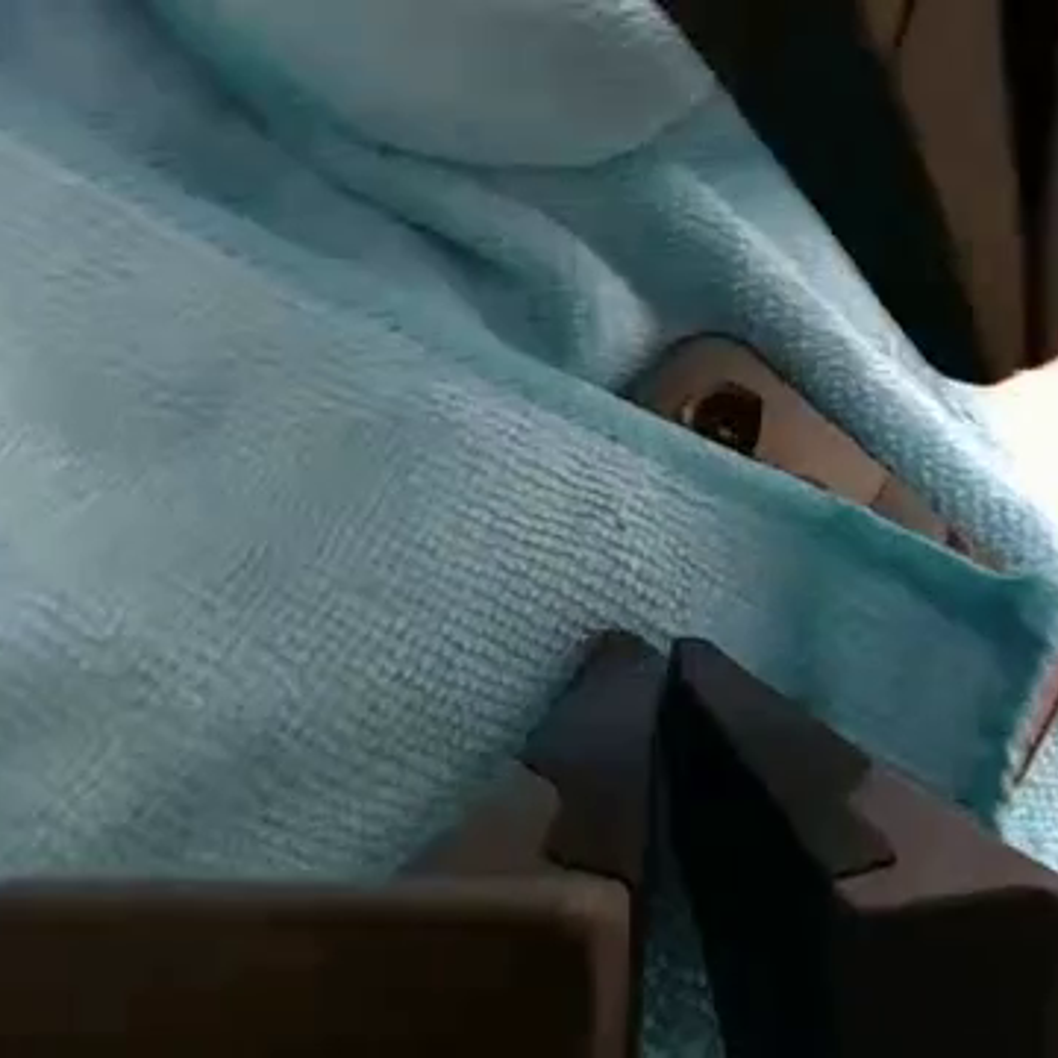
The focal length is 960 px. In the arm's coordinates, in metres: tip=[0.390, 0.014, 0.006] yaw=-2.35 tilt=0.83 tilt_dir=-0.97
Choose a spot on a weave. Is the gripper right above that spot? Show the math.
Weave: pixel (101, 501)
Going straight down, the gripper lands at: (666, 707)
Offset right in the picture ~ -0.070 m
Offset up in the picture ~ 0.022 m
Picture right, in the arm's axes = (cos(yaw), sin(yaw)) = (cos(-2.35), sin(-2.35)) = (-0.703, -0.711)
Picture up, in the arm's axes = (-sin(yaw), cos(yaw)) = (0.711, -0.703)
Move = offset right * picture right + offset up * picture up = -0.070 * (-0.703, -0.711) + 0.022 * (0.711, -0.703) = (0.065, 0.034) m
New position = tip + move = (0.390, 0.014) + (0.065, 0.034) = (0.455, 0.048) m
Distance to move = sqrt(0.065**2 + 0.034**2) = 0.073 m
Lined up (within 0.02 m)? 0.073 >= 0.02, so no
